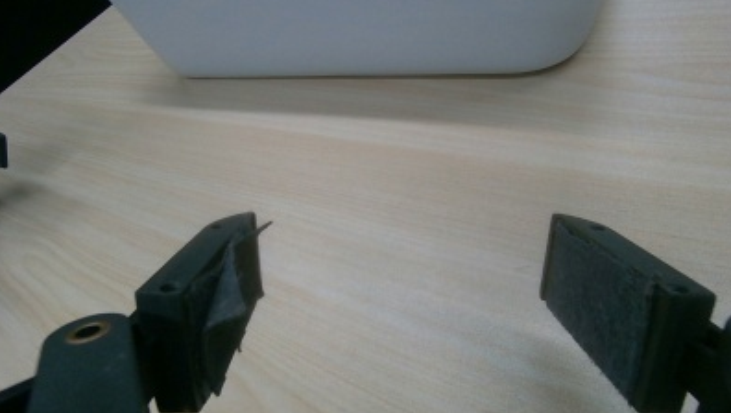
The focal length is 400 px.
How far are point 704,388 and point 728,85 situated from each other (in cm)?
15.2

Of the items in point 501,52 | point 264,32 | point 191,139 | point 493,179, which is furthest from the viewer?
point 191,139

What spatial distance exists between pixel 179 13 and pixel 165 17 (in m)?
0.015

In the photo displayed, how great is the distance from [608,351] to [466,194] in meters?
0.099

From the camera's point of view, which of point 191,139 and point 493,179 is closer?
point 493,179

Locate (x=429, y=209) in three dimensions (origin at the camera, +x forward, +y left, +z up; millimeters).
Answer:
(170, -27, -1)

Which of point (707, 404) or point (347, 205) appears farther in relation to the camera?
point (347, 205)

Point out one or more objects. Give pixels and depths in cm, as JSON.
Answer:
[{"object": "box", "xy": [371, 30], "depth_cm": 20.2}]

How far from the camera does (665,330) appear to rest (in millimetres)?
63

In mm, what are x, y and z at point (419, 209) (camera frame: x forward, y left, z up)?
(171, -23, -1)

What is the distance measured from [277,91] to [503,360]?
0.668 ft

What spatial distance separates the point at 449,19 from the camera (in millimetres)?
182

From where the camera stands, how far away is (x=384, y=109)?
213 millimetres

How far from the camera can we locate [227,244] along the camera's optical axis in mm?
81

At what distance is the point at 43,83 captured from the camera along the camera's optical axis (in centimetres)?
40.1

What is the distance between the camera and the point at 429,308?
0.479 ft

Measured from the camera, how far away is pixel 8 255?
0.251 meters

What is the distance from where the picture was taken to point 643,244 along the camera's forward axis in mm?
134
